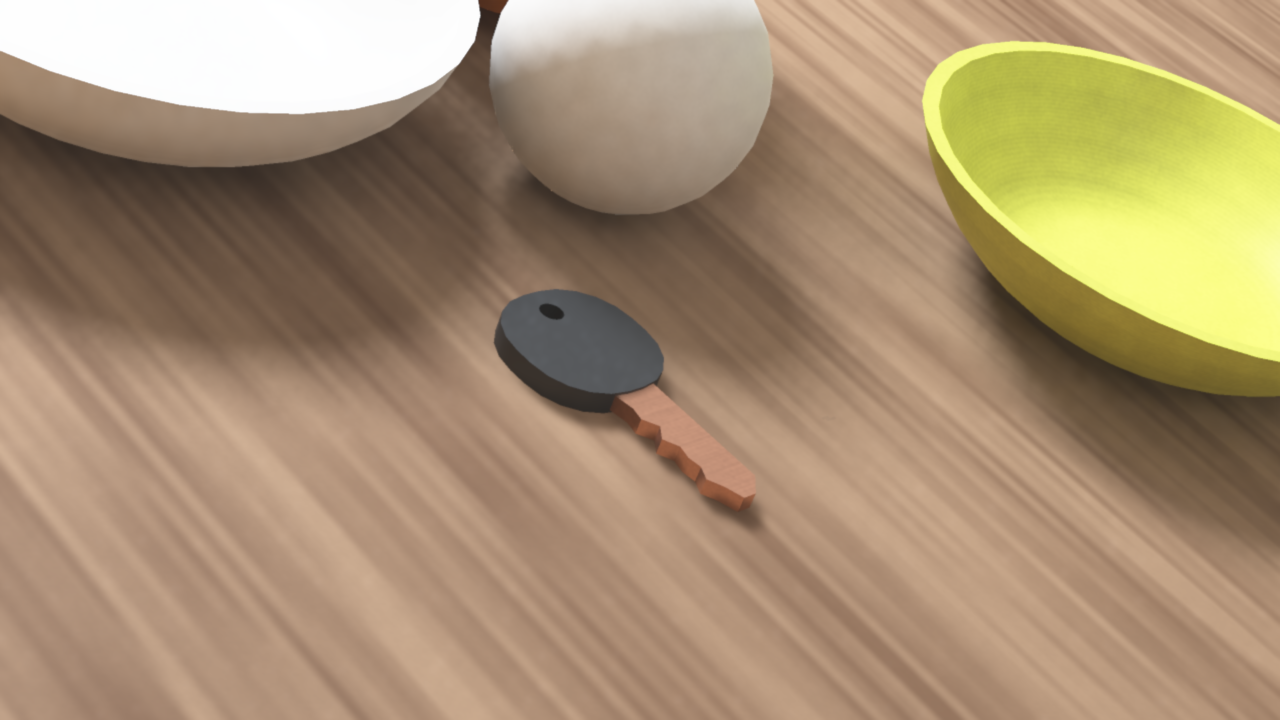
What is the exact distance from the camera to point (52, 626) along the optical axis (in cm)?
29.1

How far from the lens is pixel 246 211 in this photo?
0.375 m

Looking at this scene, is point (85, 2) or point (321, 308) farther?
point (85, 2)

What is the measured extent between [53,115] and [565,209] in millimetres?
92

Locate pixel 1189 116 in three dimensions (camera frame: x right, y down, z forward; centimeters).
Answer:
(10.5, -4.6, 46.9)

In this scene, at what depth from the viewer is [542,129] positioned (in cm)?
38.6

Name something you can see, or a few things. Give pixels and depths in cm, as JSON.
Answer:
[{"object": "bowl", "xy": [1118, 207], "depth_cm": 46.2}]

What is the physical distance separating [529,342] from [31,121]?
0.257ft

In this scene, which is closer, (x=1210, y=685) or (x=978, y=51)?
(x=1210, y=685)

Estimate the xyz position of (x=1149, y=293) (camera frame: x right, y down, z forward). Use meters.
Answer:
(0.091, -0.012, 0.440)

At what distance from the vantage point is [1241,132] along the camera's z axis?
0.467m

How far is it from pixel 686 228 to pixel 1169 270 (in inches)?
3.78

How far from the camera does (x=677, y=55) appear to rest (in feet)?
1.243

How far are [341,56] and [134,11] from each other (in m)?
0.034

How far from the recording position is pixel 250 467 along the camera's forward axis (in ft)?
1.070

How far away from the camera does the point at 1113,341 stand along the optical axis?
0.400m

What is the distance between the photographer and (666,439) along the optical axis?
1.169 feet
